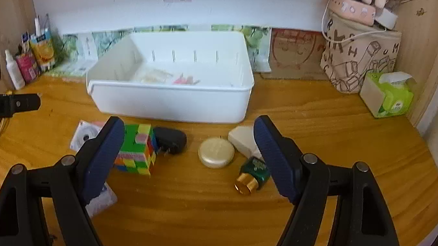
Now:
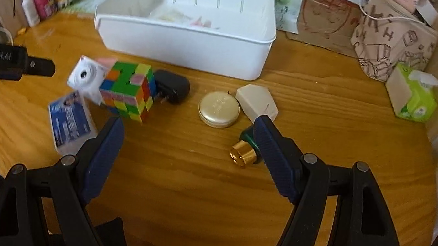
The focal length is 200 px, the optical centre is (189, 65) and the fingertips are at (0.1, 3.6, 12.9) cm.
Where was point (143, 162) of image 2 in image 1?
[159, 208]
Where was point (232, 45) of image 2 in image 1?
[217, 96]
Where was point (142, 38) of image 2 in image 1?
[134, 100]
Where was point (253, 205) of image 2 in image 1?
[265, 223]
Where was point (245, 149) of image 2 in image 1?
[247, 180]
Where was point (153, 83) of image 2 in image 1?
[154, 139]
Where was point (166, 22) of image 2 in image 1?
[154, 84]
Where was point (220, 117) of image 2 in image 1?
[219, 158]
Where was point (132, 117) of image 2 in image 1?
[141, 172]
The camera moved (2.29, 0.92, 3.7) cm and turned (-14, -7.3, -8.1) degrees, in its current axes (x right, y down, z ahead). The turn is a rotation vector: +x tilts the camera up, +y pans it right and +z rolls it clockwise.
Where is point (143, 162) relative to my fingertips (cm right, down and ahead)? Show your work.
Same point in image 1: (159, 208)
Lens distortion: too large to triangulate
Depth by eye ≈ 20.8 cm
Right of the camera ≈ -5.4 cm
Down from the camera ≈ 11.4 cm
From the fingertips = (right, down, depth) - fingertips = (-5.4, 11.4, 20.8) - (0.1, 3.6, 12.9) = (-5.5, 7.8, 7.9) cm
Would the fingertips close on that exact spot? no
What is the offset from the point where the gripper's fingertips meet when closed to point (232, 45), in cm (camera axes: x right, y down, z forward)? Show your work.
Same point in image 1: (217, 96)
Lens distortion: too large to triangulate
Depth by eye ≈ 25.8 cm
Right of the camera = (x - centre x) × depth / focal length = (232 - 189) × 25.8 / 200 = 5.5 cm
Down from the camera = (y - centre y) × depth / focal length = (45 - 65) × 25.8 / 200 = -2.6 cm
From the fingertips = (right, down, depth) - fingertips = (5.5, -2.6, 25.8) - (0.1, 3.6, 12.9) = (5.4, -6.2, 12.9) cm
Would the fingertips close on that exact spot? no
